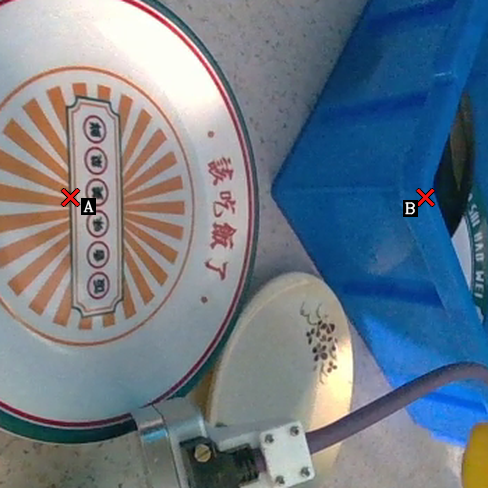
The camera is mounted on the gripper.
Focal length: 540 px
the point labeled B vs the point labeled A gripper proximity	The point labeled A
